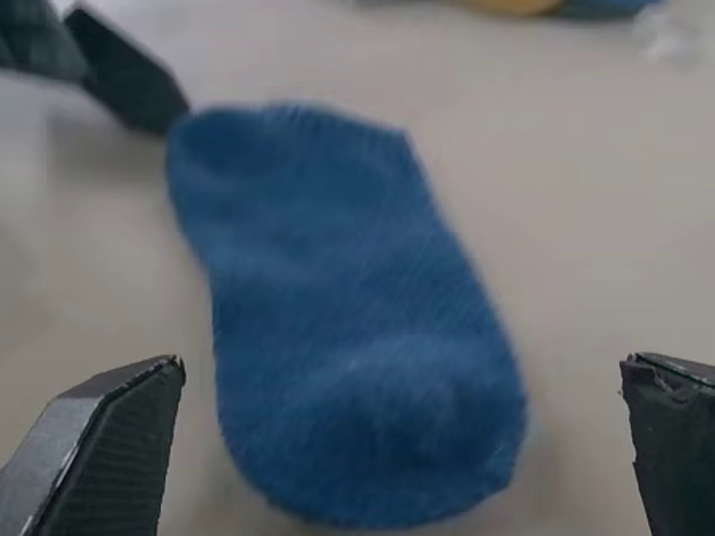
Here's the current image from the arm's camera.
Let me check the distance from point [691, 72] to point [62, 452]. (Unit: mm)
It's about 345 mm.
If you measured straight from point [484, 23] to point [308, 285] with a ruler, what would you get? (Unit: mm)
Somewhere around 231 mm.
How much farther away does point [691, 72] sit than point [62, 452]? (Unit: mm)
It's 256 mm farther away.
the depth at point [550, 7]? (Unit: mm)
It's about 347 mm away.
